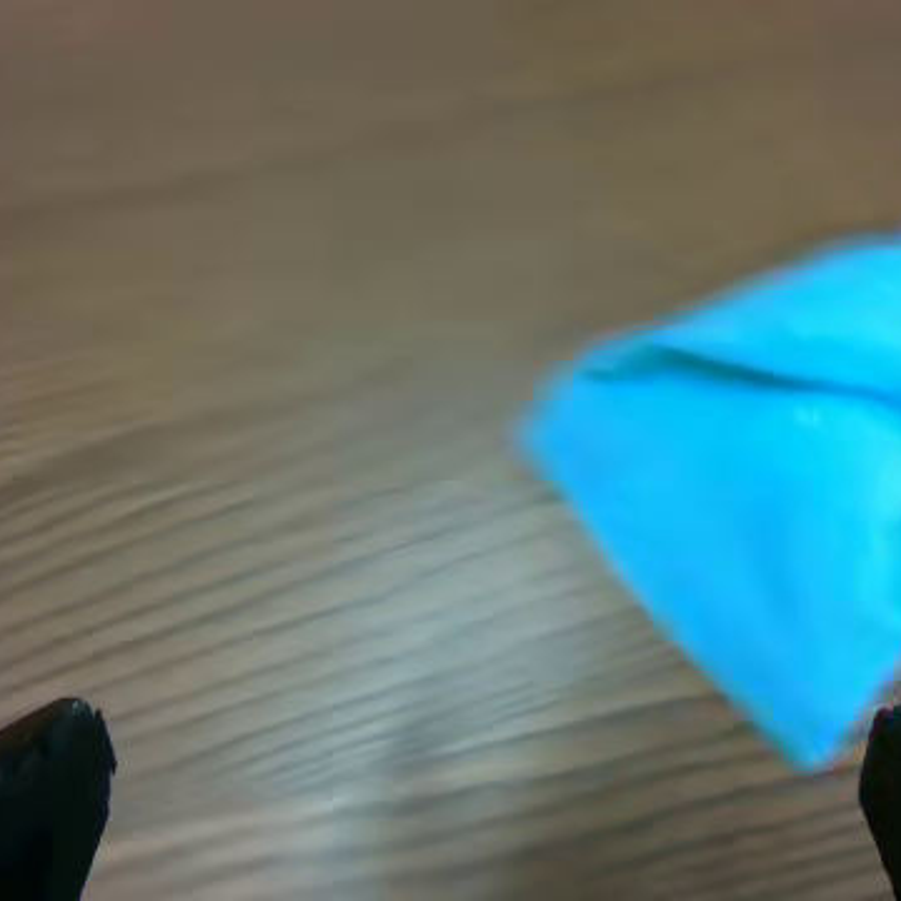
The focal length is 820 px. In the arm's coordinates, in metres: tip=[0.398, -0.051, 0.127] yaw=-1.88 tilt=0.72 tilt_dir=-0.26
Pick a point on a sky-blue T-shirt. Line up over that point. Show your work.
Sky-blue T-shirt: pixel (894, 501)
Spot straight below the gripper: (505, 714)
Offset right in the image ≈ 0.109 m
Offset up in the image ≈ 0.057 m
Image right, in the arm's axes = (cos(yaw), sin(yaw)) = (cos(-1.88), sin(-1.88)) = (-0.304, -0.953)
Image up, in the arm's axes = (-sin(yaw), cos(yaw)) = (0.953, -0.304)
Move = offset right * image right + offset up * image up = 0.109 * (-0.304, -0.953) + 0.057 * (0.953, -0.304) = (0.021, -0.121) m
New position = tip + move = (0.398, -0.051) + (0.021, -0.121) = (0.419, -0.172) m
Length of the move = sqrt(0.021^2 + (-0.121)^2) = 0.123 m
Lined up before moving (within 0.02 m)? 0.123 >= 0.02, so no
